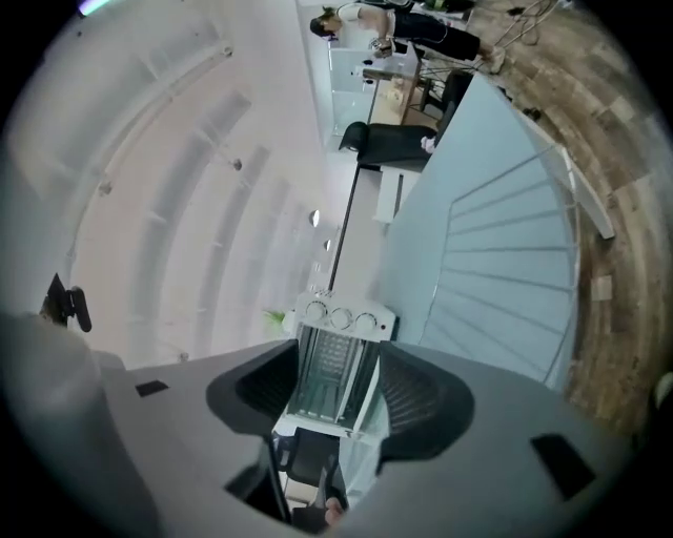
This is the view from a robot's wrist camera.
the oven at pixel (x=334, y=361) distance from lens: 0.61 m.
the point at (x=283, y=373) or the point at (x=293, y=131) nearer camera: The point at (x=283, y=373).
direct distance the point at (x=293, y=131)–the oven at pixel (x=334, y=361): 3.88 m.
